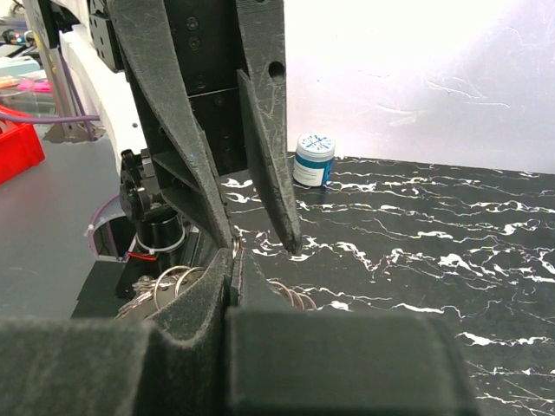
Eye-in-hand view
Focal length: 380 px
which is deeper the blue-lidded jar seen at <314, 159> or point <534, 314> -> The blue-lidded jar seen at <314, 159>.
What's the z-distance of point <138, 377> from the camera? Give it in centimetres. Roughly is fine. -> 3 centimetres.
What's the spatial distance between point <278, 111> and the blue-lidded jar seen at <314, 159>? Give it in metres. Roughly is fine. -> 0.46 metres.
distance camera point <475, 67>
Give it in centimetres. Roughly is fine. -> 67 centimetres.
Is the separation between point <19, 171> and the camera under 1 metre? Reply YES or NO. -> YES.
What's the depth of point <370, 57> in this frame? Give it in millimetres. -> 660 millimetres.
